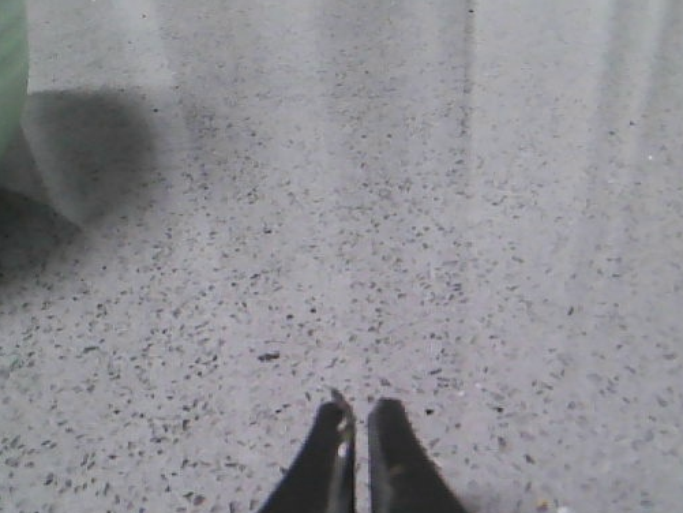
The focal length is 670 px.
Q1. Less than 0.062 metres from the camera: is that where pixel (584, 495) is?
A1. No

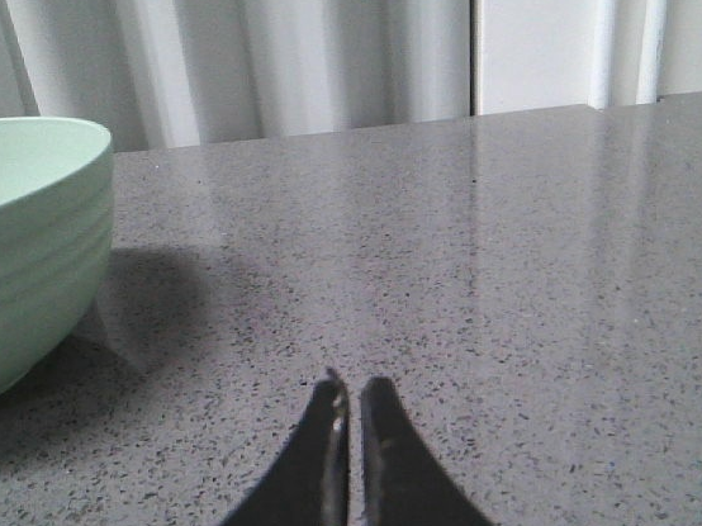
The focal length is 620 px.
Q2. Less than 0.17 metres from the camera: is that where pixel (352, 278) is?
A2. No

